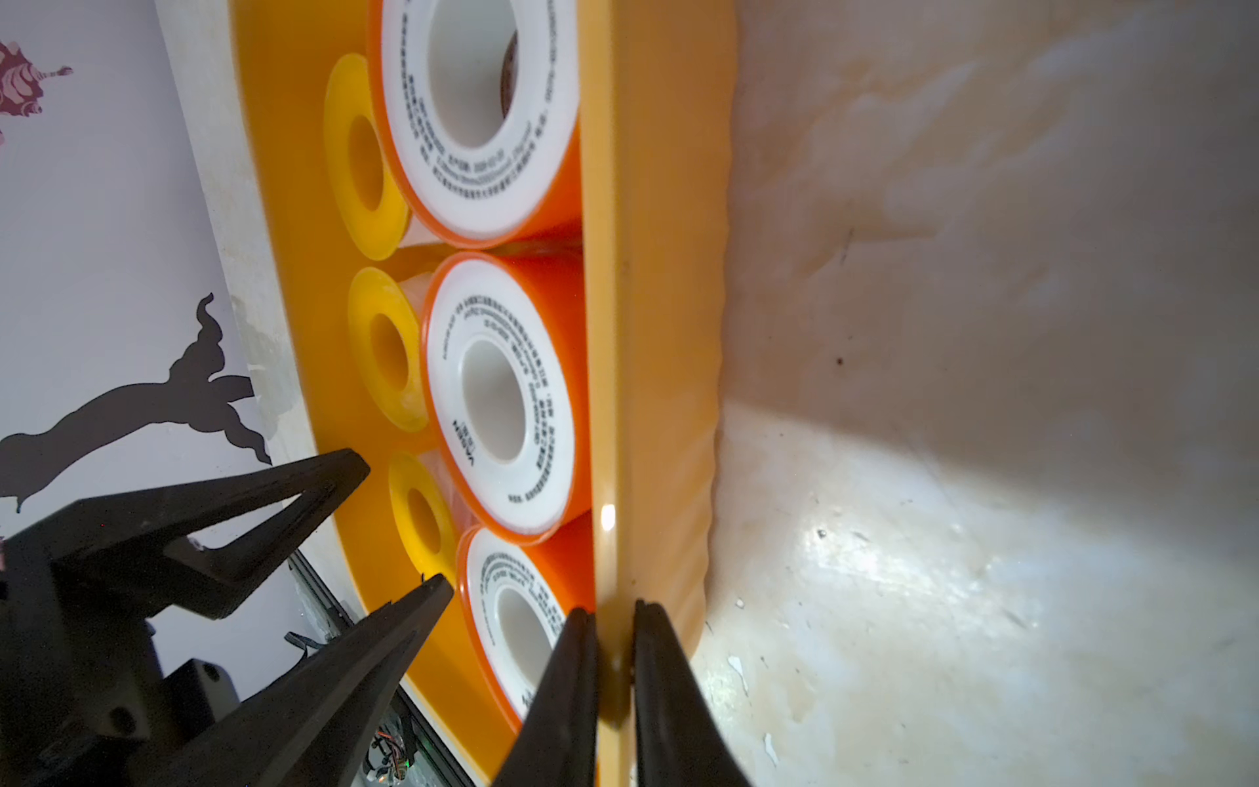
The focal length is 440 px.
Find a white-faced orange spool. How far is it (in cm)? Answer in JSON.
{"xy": [505, 309], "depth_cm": 10.5}
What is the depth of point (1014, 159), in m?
0.081
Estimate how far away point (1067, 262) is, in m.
0.080
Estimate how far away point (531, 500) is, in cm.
11.3
